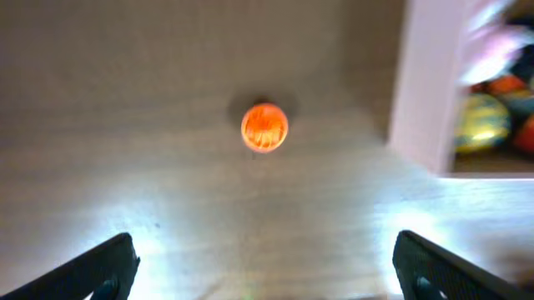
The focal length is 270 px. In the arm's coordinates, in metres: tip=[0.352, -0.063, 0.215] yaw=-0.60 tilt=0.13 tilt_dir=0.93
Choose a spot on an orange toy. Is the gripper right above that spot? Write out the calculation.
Orange toy: pixel (264, 124)
Where the gripper would land: (266, 122)
Offset right in the picture ≈ -0.003 m
Offset up in the picture ≈ -0.002 m
Picture right, in the arm's axes = (cos(yaw), sin(yaw)) = (cos(-0.60), sin(-0.60)) = (0.825, -0.565)
Picture up, in the arm's axes = (-sin(yaw), cos(yaw)) = (0.565, 0.825)
Move = offset right × picture right + offset up × picture up = -0.003 × (0.825, -0.565) + (-0.002) × (0.565, 0.825) = (-0.004, 0.000) m
Target = tip + move = (0.352, -0.063) + (-0.004, 0.000) = (0.348, -0.063) m
Length of the move = √((-0.004)² + 0.000²) = 0.004 m
Lined up (within 0.02 m)? 0.004 < 0.02, so yes
